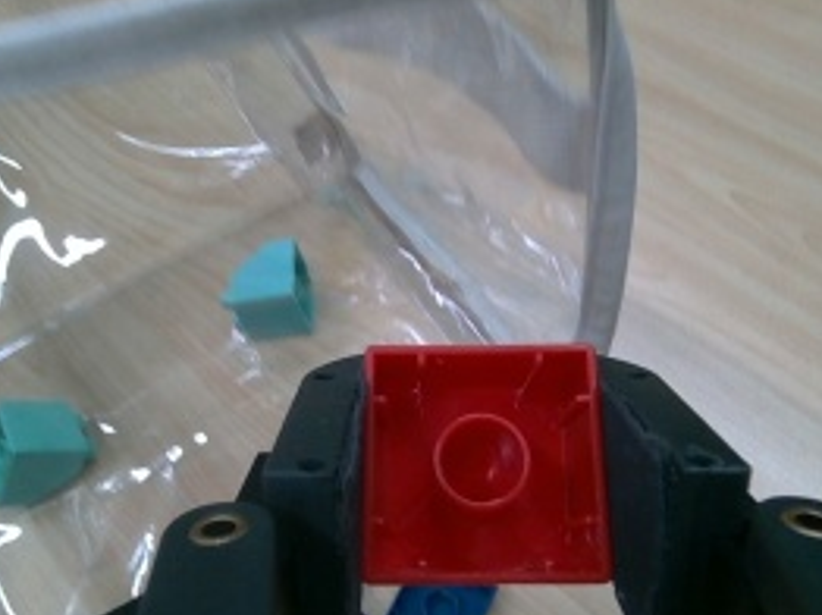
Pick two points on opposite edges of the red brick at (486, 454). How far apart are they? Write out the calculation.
Physical span ≈ 3.2 cm
Opposite edges: (486, 346), (486, 582)
Span in pixels = 582 - 346 = 236 px
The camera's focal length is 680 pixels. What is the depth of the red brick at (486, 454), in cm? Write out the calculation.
Depth = focal length * physical span / span in pixels = 680 * 3.2 / 236 = 9.2 cm
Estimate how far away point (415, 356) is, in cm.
9.9
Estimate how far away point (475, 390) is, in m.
0.102
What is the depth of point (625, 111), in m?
0.133
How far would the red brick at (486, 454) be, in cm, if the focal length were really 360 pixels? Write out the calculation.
Depth = focal length * physical span / span in pixels = 360 * 3.2 / 236 = 4.9 cm
